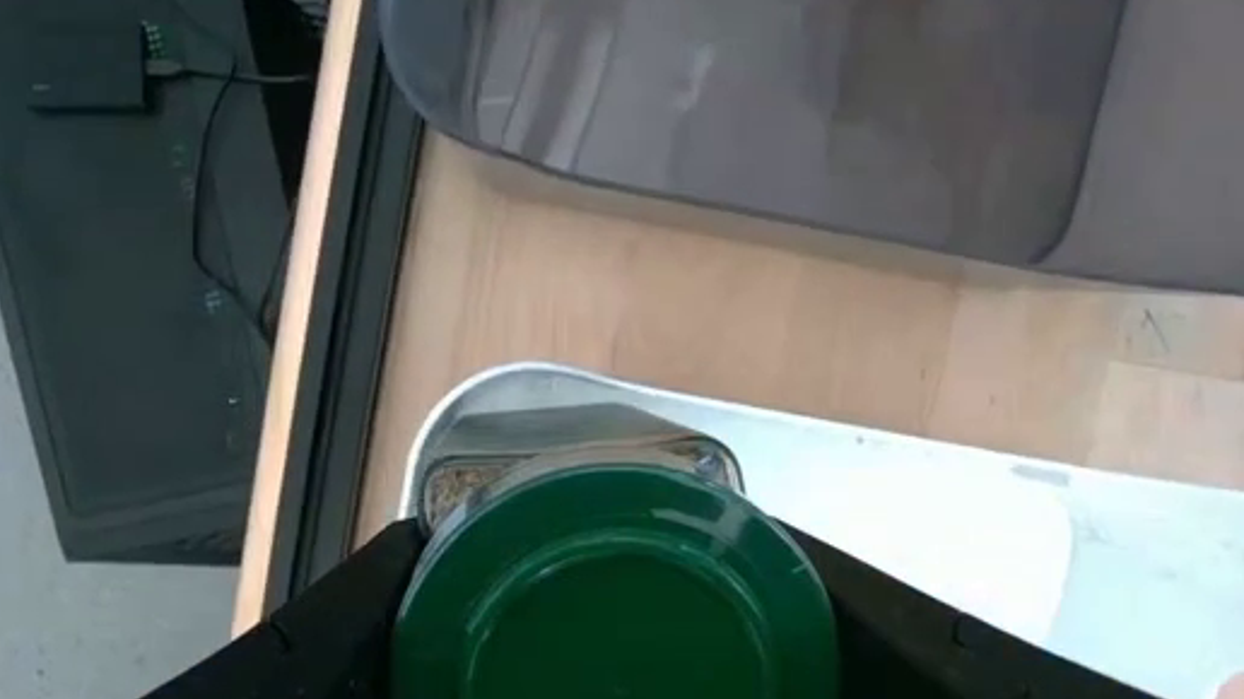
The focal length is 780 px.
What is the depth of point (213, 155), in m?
0.561
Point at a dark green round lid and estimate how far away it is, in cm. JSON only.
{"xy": [611, 666], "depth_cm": 7.3}
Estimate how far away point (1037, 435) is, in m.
0.227
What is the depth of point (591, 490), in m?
0.075
